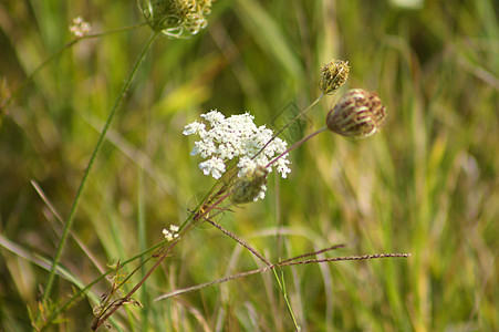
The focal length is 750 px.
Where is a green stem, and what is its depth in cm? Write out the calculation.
Location: (89, 168)
Edges: (42, 301), (155, 33)
Apparent span = √((155 - 42)² + (301 - 33)²) = 291 px
True span ≈ 16.4 cm
Depth = focal length · true span / apparent span = 750 · 16.4 / 291 = 42.3 cm
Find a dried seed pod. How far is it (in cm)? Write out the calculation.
Location: (356, 114)
Edges: (328, 126), (381, 104)
Apparent span = √((381 - 328)² + (126 - 104)²) = 57 px
True span ≈ 3.1 cm
Depth = focal length · true span / apparent span = 750 · 3.1 / 57 = 40.8 cm
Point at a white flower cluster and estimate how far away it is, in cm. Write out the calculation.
Location: (236, 145)
Edges: (184, 132), (290, 162)
Apparent span = √((290 - 184)² + (162 - 132)²) = 110 px
True span ≈ 6.0 cm
Depth = focal length · true span / apparent span = 750 · 6.0 / 110 = 40.9 cm
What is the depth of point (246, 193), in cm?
38.0
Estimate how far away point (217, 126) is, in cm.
40.6
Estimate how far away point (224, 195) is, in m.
0.407
